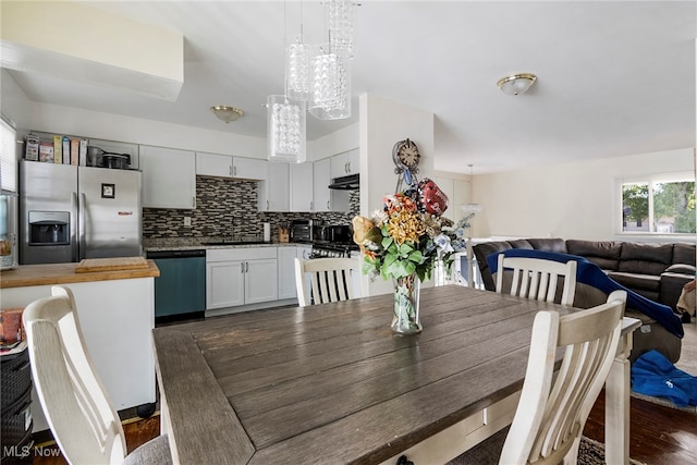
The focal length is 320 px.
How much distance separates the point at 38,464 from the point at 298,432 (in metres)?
1.77

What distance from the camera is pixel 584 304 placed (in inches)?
96.8

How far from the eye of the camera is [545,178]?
6.56m

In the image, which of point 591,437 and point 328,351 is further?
point 591,437

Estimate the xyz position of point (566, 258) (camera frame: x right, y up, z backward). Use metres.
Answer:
(1.56, -0.19, -2.32)

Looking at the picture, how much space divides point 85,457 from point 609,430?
6.01 feet

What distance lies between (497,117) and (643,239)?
382 centimetres

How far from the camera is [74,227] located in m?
3.00

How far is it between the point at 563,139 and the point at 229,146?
4615 millimetres

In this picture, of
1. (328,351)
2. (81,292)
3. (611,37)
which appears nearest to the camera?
(328,351)

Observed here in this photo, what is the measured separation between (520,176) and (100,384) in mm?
7677

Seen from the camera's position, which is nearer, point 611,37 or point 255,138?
point 611,37

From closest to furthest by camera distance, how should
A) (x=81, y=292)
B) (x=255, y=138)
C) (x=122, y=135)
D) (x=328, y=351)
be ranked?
(x=328, y=351), (x=81, y=292), (x=122, y=135), (x=255, y=138)

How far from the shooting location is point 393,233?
117 centimetres

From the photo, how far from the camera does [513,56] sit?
7.67 feet

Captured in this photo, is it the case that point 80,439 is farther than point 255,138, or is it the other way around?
point 255,138

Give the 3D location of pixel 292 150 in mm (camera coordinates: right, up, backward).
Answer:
(-350, 509, -2025)

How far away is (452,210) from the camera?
738 cm

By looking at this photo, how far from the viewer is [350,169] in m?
3.91

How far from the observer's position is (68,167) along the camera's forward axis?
9.77ft

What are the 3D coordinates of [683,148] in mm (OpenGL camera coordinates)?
(5089, 1274, -4938)

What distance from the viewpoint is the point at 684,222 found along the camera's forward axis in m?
4.99

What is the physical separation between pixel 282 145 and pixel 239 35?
2.57 ft
